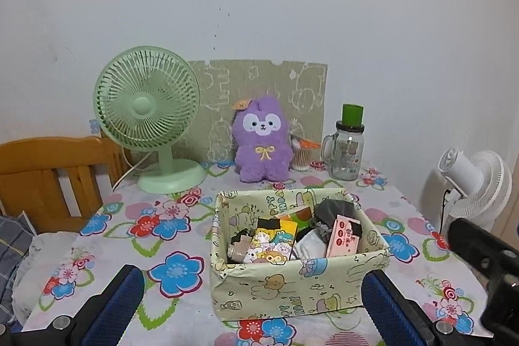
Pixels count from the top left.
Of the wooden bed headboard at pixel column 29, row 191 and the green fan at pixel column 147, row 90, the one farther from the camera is the wooden bed headboard.
